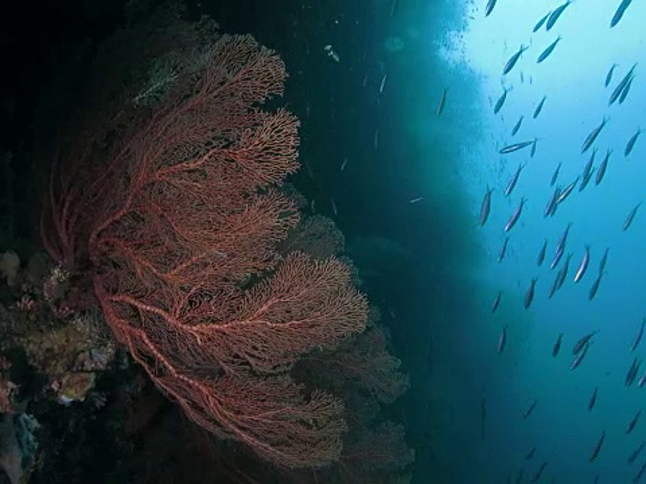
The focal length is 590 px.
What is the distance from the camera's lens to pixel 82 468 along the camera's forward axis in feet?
13.4

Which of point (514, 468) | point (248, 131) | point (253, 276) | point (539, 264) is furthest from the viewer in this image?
point (514, 468)

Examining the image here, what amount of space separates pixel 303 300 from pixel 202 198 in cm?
91

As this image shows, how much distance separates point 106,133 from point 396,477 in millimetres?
4869

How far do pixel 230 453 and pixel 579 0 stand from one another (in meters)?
72.5

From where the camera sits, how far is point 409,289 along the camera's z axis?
19.9 m

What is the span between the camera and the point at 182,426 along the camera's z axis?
526 cm

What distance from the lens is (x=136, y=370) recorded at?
15.0 feet

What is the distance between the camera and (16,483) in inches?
131

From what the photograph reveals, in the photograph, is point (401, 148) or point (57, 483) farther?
point (401, 148)

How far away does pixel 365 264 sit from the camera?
703 inches

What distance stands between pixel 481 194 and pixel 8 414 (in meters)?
52.5

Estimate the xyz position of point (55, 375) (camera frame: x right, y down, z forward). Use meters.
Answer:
(-1.60, 0.80, 3.57)

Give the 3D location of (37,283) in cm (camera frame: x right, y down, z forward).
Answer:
(-182, 26, 380)

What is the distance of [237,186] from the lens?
368 centimetres

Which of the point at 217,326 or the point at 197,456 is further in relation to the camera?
the point at 197,456

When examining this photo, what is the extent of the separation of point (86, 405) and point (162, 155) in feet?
5.82

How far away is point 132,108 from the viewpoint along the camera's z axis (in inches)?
161

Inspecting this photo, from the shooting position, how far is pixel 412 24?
1661 centimetres

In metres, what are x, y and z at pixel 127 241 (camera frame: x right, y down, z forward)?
(-1.29, 0.00, 3.90)

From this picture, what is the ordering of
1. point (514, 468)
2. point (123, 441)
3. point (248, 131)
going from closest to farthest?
point (248, 131) → point (123, 441) → point (514, 468)

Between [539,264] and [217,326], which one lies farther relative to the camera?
[539,264]

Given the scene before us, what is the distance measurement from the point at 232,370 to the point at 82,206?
1540 millimetres
